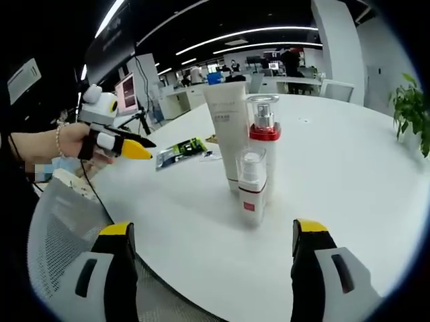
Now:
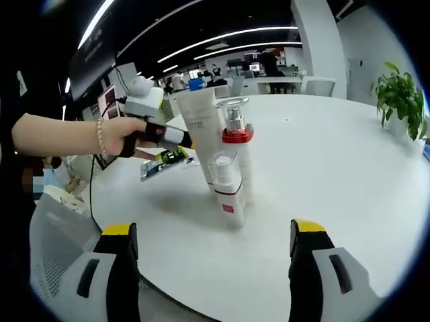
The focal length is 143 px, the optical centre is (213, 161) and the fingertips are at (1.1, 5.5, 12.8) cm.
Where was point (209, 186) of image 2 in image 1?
[230, 182]
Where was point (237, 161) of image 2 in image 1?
[265, 159]
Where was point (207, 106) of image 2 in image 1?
[236, 101]
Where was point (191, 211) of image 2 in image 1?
[207, 206]
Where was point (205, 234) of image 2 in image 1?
[219, 230]
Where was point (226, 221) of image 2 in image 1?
[244, 218]
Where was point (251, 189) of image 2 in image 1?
[273, 188]
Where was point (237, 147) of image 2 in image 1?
[264, 144]
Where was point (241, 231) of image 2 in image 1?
[258, 229]
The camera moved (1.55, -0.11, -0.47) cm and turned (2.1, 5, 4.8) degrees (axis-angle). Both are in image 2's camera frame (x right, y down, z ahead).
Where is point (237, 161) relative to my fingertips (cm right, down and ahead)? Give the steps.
Match in image 1: (265, 159)
Lens distortion: too large to triangulate
Depth by eye ≈ 14.9 cm
Right of the camera = (x − centre x) × depth / focal length = (237 − 213) × 14.9 / 143 = 2.5 cm
Down from the camera = (y − centre y) × depth / focal length = (161 − 161) × 14.9 / 143 = 0.0 cm
From the fingertips = (right, down, depth) − fingertips = (2.5, 0.0, 14.9) − (1.1, 5.5, 12.8) = (1.4, -5.5, 2.1) cm
Would the fingertips close on that exact spot? no
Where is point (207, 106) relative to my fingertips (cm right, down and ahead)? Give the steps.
Match in image 1: (236, 101)
Lens distortion: too large to triangulate
Depth by eye ≈ 17.4 cm
Right of the camera ≈ -0.7 cm
Down from the camera ≈ -7.0 cm
From the fingertips = (right, down, depth) − fingertips = (-0.7, -7.0, 17.4) − (1.1, 5.5, 12.8) = (-1.8, -12.5, 4.6) cm
Would the fingertips close on that exact spot? no
